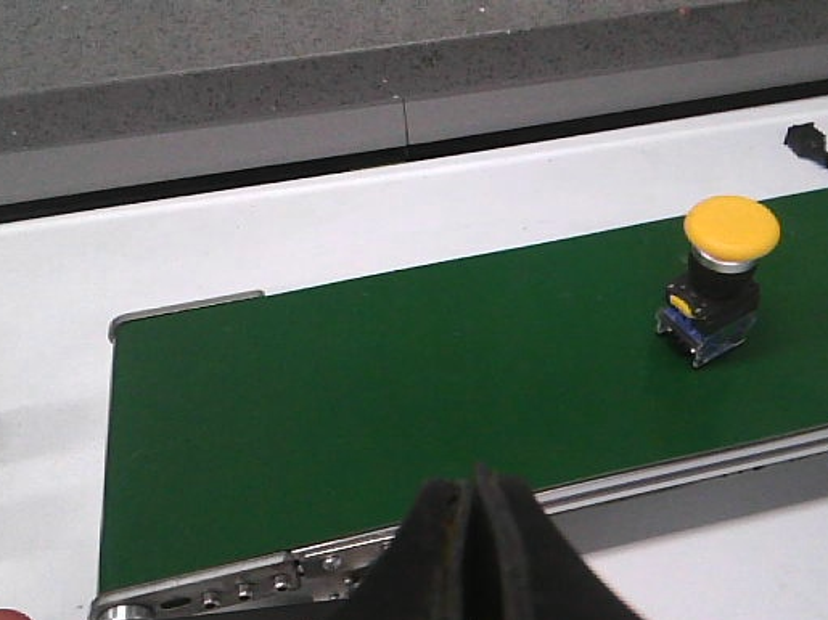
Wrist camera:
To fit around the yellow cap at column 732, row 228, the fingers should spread 3.7 centimeters.
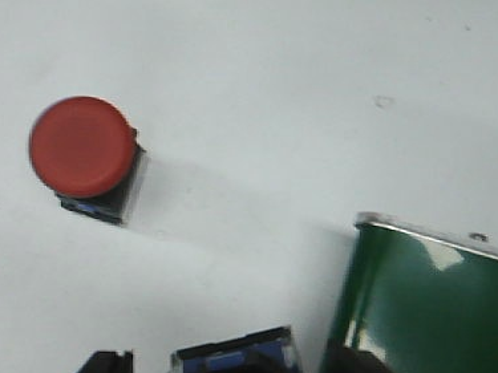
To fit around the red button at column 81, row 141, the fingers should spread 3.8 centimeters.
